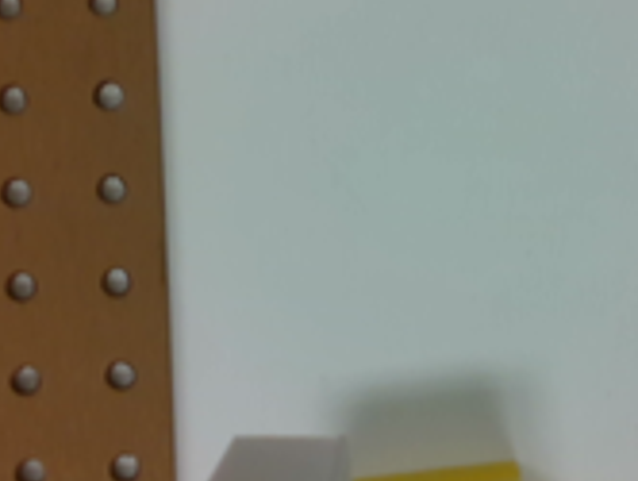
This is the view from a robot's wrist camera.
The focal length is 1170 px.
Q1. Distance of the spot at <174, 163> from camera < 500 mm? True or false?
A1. true

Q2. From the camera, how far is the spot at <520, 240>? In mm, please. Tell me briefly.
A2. I'd estimate 317 mm.

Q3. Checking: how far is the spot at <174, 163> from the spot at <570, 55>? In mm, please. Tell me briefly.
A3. Best guess: 111 mm.

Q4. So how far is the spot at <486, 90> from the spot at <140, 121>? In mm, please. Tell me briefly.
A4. I get 94 mm.

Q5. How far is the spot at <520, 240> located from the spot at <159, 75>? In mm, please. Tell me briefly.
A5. The distance is about 108 mm.

